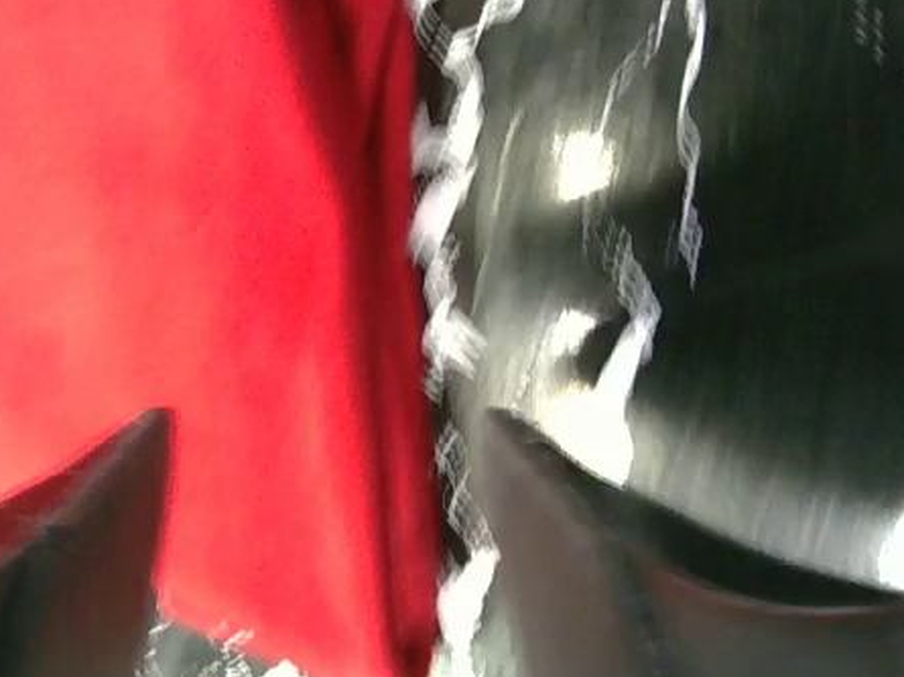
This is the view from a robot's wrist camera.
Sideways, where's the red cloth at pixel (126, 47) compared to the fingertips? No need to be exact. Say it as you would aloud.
Five centimetres left

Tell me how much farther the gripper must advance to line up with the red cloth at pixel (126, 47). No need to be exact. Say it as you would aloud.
Eight centimetres

